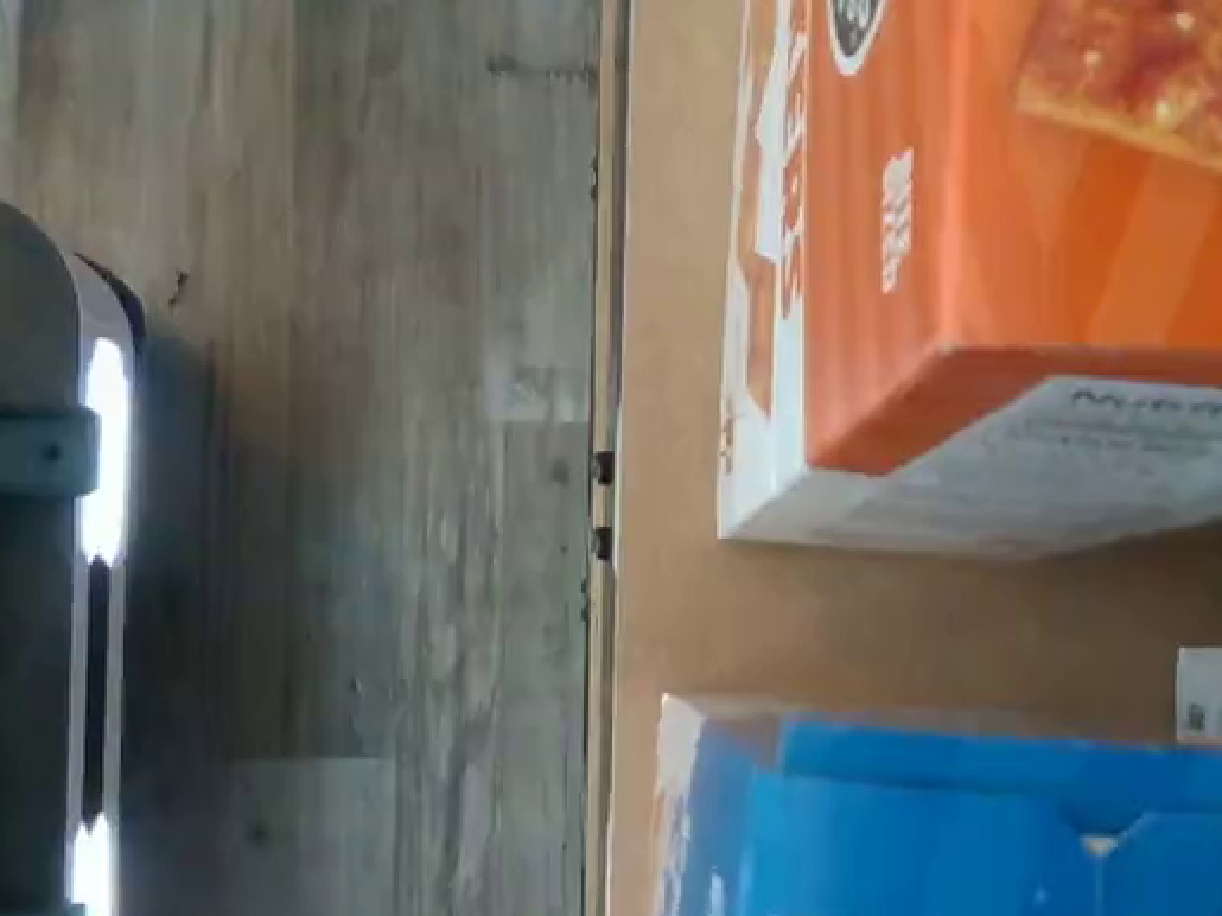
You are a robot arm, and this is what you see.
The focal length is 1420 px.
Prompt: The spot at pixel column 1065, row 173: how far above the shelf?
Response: Its height is 20.8 cm.

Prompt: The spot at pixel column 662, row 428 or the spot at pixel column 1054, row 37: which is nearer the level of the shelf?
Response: It's the spot at pixel column 662, row 428.

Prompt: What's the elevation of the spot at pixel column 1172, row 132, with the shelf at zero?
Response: Its height is 20.9 cm.

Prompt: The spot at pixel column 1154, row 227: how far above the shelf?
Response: It's 20.9 cm up.

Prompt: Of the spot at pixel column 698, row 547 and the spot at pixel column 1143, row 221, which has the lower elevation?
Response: The spot at pixel column 698, row 547 is lower.

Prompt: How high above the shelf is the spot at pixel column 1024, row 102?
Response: Its height is 20.7 cm.

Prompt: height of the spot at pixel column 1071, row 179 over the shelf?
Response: It's 20.8 cm up.

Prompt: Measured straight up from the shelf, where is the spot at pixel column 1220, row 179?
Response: It's 20.9 cm up.

